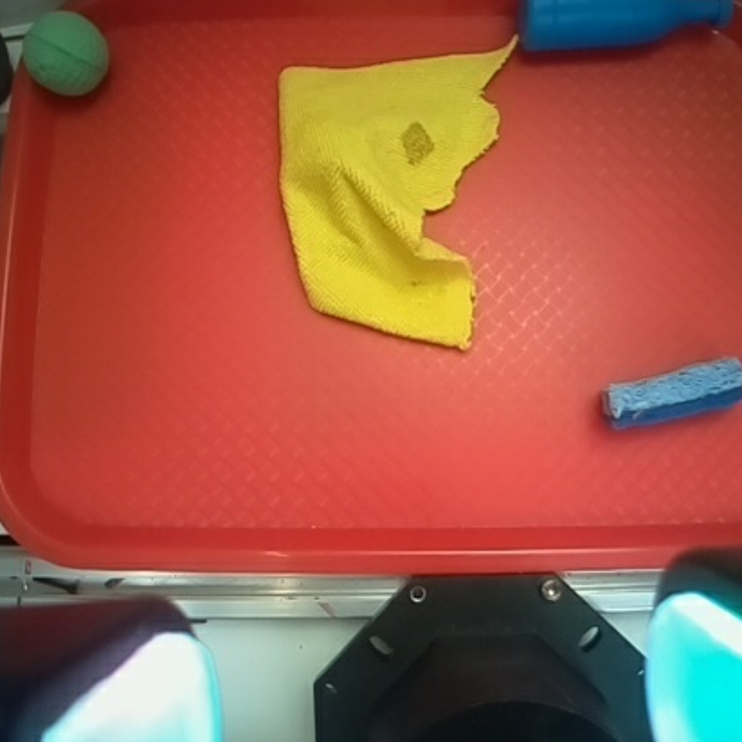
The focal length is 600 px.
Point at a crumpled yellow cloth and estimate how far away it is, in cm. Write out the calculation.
Position in the image: (380, 191)
Edge pixels: (358, 322), (398, 62)
Size in pixels = √((398 - 358)² + (322 - 62)²) = 263 px
True size ≈ 14.8 cm
Depth = focal length · true size / size in pixels = 600 · 14.8 / 263 = 33.8 cm
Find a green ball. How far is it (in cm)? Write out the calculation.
Position in the image: (67, 49)
Edge pixels: (28, 34), (105, 73)
Size in pixels = √((105 - 28)² + (73 - 34)²) = 86 px
True size ≈ 4.4 cm
Depth = focal length · true size / size in pixels = 600 · 4.4 / 86 = 30.7 cm
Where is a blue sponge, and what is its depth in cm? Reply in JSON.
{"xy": [676, 393], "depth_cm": 29.7}
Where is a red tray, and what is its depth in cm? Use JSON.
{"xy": [431, 479], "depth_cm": 31.0}
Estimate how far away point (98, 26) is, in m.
0.324
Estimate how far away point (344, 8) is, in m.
0.327
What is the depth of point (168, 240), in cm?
31.8
